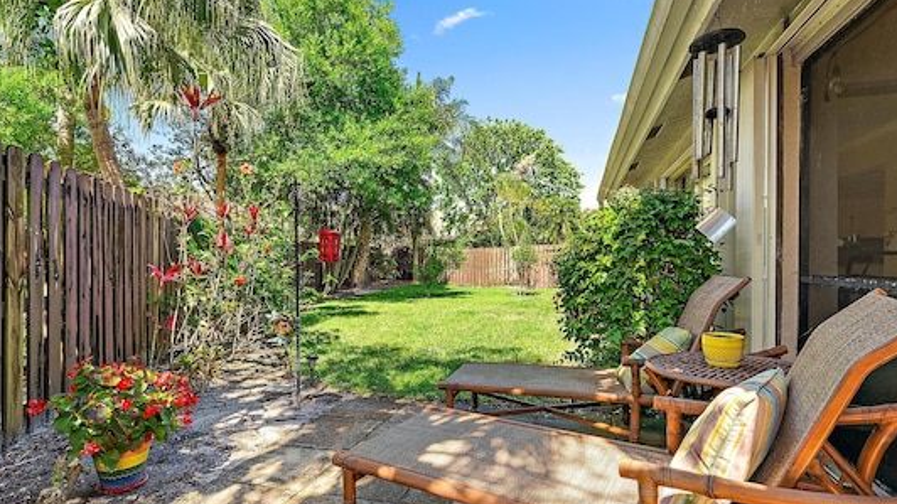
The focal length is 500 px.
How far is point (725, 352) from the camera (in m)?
2.287
